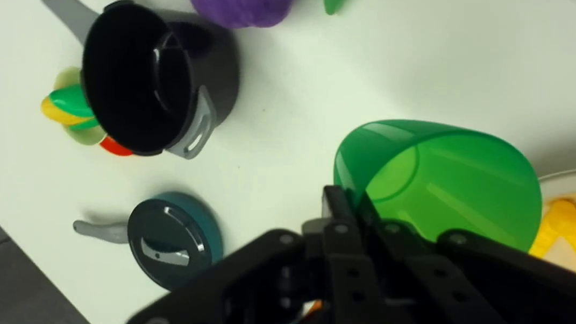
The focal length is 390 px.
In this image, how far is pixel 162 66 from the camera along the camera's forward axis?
1.245 feet

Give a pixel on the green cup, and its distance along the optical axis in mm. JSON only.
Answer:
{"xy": [454, 178], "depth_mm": 199}

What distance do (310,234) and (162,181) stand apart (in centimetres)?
33.8

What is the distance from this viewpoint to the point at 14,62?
0.466 m

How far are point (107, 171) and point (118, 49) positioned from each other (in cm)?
18.5

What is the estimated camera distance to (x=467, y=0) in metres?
0.275

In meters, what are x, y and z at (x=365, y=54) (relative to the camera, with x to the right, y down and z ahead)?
(0.060, -0.084, 0.311)

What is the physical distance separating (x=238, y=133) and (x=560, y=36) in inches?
10.09

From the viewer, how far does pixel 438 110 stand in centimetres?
30.4

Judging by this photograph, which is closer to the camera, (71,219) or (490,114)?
(490,114)

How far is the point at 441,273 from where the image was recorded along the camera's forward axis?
0.099m

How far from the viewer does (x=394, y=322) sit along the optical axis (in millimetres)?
83

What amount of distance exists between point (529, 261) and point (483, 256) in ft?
0.038

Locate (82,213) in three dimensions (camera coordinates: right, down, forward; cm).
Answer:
(-27.1, 6.9, 50.8)

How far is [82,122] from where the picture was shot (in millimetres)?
390

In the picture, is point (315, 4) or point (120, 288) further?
point (120, 288)

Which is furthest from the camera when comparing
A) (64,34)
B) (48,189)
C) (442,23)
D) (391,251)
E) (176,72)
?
(48,189)

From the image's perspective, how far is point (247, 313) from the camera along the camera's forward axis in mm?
104
